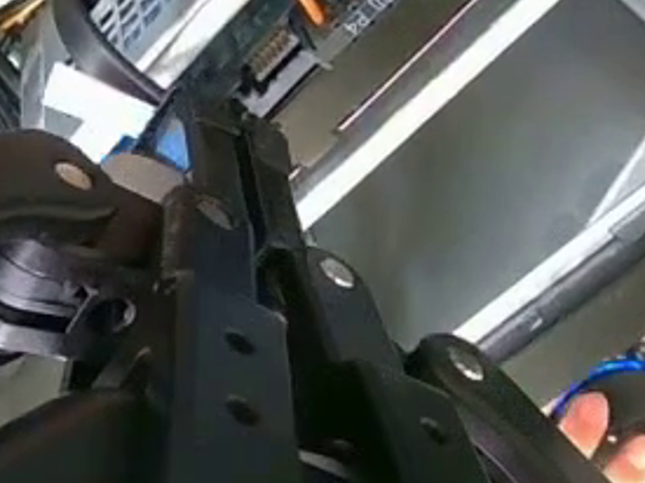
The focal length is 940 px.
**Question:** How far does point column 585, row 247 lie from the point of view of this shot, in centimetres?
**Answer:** 19 cm

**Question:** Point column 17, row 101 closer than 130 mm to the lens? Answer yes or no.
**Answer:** no

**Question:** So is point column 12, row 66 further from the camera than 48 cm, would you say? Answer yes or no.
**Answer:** no

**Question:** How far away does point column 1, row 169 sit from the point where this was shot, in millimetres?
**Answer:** 101 mm

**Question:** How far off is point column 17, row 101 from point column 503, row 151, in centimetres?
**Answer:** 12 cm

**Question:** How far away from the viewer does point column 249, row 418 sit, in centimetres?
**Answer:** 8 cm

